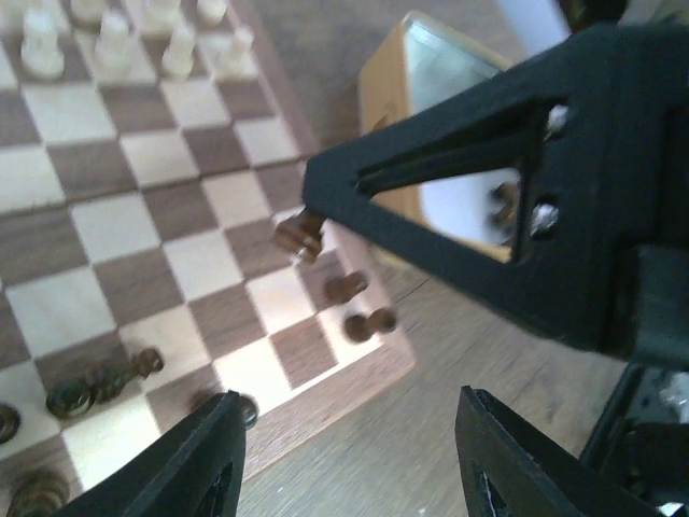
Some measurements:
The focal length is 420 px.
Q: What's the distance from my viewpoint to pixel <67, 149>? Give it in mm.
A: 189 mm.
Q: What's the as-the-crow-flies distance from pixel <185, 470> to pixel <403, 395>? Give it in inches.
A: 8.9 in.
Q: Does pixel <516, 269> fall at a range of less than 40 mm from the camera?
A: No.
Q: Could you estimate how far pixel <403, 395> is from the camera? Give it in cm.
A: 27.5 cm.
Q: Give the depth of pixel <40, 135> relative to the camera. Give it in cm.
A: 18.6 cm.
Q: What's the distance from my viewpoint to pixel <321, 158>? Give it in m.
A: 0.119 m.
